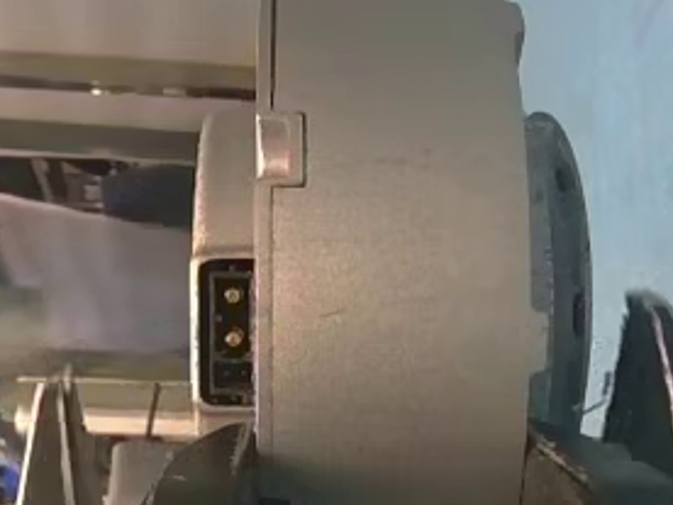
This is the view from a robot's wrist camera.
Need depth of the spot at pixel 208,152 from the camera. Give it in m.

0.107m

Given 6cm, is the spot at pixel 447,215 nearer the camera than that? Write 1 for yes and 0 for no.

0

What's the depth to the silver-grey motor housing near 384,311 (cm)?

9.0cm

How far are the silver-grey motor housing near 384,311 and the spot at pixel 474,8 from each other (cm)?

3.5cm

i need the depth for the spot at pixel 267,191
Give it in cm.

9.3cm

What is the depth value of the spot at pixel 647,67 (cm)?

31.9cm

